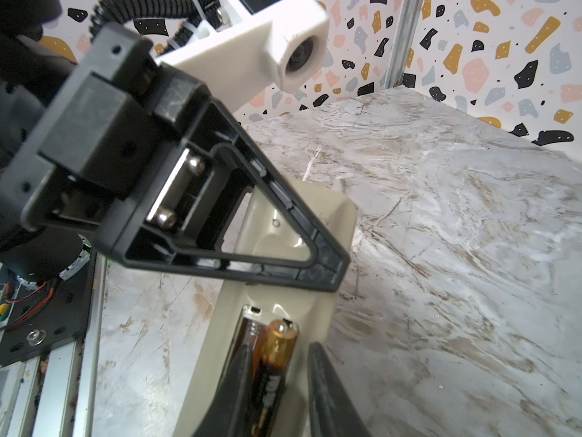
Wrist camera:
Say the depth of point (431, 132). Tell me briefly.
Depth: 19 in.
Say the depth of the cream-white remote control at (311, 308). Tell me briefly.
Depth: 4 in.
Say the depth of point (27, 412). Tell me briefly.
Depth: 8 in.
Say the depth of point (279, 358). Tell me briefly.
Depth: 4 in.
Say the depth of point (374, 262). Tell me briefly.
Depth: 11 in.
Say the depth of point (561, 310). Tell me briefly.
Depth: 10 in.
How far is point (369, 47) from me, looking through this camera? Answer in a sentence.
It's roughly 25 in from the lens.
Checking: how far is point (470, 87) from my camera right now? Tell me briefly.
Depth: 22 in.
